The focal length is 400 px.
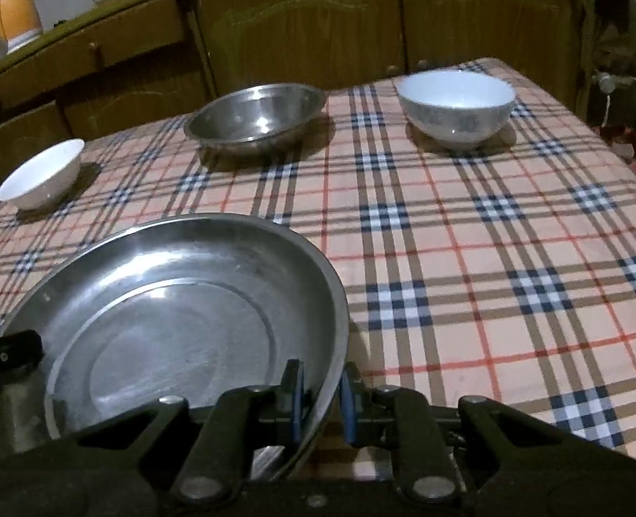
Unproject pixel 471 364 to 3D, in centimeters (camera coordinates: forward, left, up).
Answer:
(20.9, -8.7, -5.9)

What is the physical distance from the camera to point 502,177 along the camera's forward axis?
1.128 ft

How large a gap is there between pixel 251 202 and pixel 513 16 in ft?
1.959

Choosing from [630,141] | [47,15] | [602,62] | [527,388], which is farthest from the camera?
[47,15]

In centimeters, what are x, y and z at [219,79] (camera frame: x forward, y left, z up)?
(70.0, 18.6, 34.3)

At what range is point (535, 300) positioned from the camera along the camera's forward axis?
0.760ft

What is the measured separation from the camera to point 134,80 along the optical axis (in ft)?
2.297

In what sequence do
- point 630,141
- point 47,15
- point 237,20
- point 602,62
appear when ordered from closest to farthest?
point 237,20 → point 602,62 → point 630,141 → point 47,15

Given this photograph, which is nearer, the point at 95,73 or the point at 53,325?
the point at 53,325

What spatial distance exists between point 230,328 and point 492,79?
384 mm

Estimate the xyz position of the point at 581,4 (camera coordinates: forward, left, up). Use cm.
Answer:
(51.1, -48.7, 47.8)

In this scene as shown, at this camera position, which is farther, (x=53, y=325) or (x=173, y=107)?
(x=173, y=107)

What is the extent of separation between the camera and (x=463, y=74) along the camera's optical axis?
0.409m

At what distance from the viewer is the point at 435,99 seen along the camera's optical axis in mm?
411

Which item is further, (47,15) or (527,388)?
(47,15)

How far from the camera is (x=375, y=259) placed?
0.934 ft

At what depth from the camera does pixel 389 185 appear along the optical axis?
35.8cm

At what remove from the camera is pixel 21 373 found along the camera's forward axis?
0.166 m

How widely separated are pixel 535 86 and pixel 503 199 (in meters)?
0.316

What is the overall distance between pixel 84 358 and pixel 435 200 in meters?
0.290

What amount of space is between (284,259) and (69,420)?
0.464 ft

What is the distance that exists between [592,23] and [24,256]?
0.998 meters

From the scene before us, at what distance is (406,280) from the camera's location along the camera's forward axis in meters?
0.264
